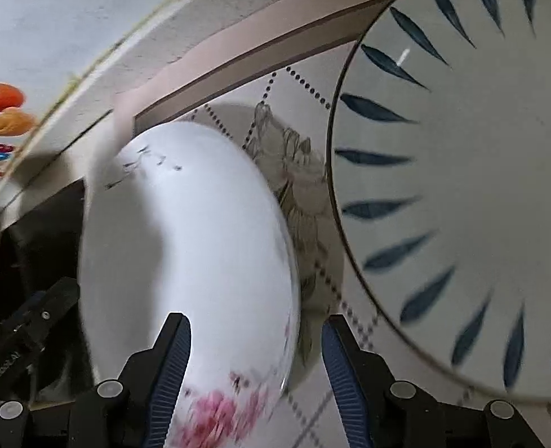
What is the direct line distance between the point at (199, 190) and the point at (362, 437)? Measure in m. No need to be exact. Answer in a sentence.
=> distance from the point at (199, 190) to the point at (362, 437) is roughly 0.17 metres
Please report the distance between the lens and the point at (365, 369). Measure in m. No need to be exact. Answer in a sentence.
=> In camera coordinates, the point at (365, 369) has a depth of 0.08 metres.
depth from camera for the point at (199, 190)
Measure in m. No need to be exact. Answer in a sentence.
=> The point at (199, 190) lies at roughly 0.21 metres from the camera.
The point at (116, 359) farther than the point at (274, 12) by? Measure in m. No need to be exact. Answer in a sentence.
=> Behind the point at (274, 12), at a greater camera distance, sits the point at (116, 359), by 0.04 metres.
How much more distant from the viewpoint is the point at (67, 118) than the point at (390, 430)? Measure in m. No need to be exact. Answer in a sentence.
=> Compared with the point at (390, 430), the point at (67, 118) is farther from the lens by 0.24 metres.
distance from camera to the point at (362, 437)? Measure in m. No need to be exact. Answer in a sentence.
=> From the viewpoint of this photo, the point at (362, 437) is 0.07 metres away.
